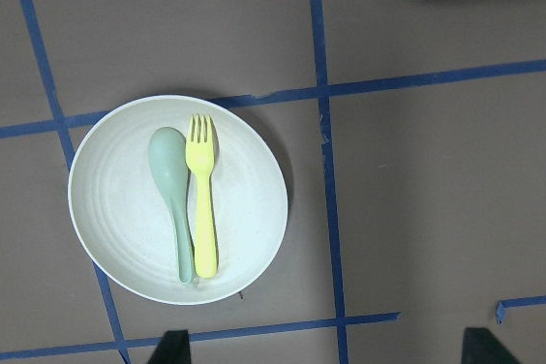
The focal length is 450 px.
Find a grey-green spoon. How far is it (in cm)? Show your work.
Position in the image: (166, 144)
Opposite edges: (164, 127), (179, 279)
Size in pixels = √((179 - 164)² + (279 - 127)²) = 153 px
True size ≈ 14.7 cm
Depth = focal length · true size / size in pixels = 450 · 14.7 / 153 = 43.2 cm
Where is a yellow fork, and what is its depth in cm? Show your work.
Position in the image: (199, 144)
Opposite edges: (199, 115), (203, 277)
Size in pixels = √((203 - 199)² + (277 - 115)²) = 162 px
True size ≈ 15.6 cm
Depth = focal length · true size / size in pixels = 450 · 15.6 / 162 = 43.3 cm
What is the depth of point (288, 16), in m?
0.384
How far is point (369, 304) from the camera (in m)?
0.478
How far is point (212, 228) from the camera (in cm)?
43.7
